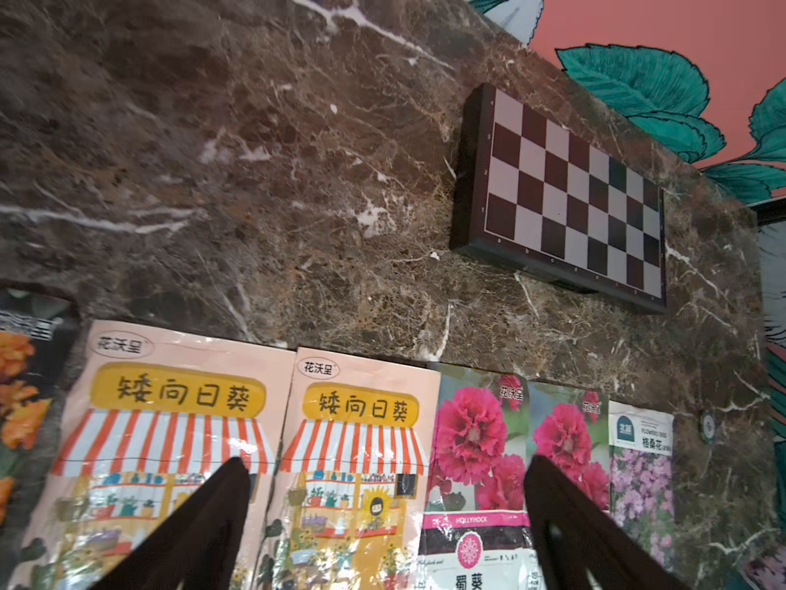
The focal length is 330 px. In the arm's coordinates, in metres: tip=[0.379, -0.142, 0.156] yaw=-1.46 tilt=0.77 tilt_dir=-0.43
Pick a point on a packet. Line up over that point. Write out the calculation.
Packet: pixel (178, 400)
Going straight down, the gripper lands at: (290, 404)
Error right in the picture: about -0.064 m
Error up in the picture: about 0.006 m
Picture right, in the arm's axes = (cos(yaw), sin(yaw)) = (cos(-1.46), sin(-1.46)) = (0.111, -0.994)
Picture up, in the arm's axes = (-sin(yaw), cos(yaw)) = (0.994, 0.111)
Move = error right * picture right + error up * picture up = -0.064 * (0.111, -0.994) + 0.006 * (0.994, 0.111) = (-0.001, 0.064) m
Goal = tip + move = (0.379, -0.142) + (-0.001, 0.064) = (0.378, -0.078) m
Length of the move = sqrt((-0.001)^2 + 0.064^2) = 0.064 m
Already lined up (within 0.02 m)? 0.064 >= 0.02, so no
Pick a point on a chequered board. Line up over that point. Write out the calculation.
Chequered board: pixel (571, 210)
Going straight down, the gripper lands at: (290, 404)
Error right in the picture: about 0.252 m
Error up in the picture: about 0.156 m
Picture right, in the arm's axes = (cos(yaw), sin(yaw)) = (cos(-1.46), sin(-1.46)) = (0.111, -0.994)
Picture up, in the arm's axes = (-sin(yaw), cos(yaw)) = (0.994, 0.111)
Move = error right * picture right + error up * picture up = 0.252 * (0.111, -0.994) + 0.156 * (0.994, 0.111) = (0.183, -0.233) m
Goal = tip + move = (0.379, -0.142) + (0.183, -0.233) = (0.562, -0.375) m
Length of the move = sqrt(0.183^2 + (-0.233)^2) = 0.296 m
Already lined up (within 0.02 m)? 0.296 >= 0.02, so no
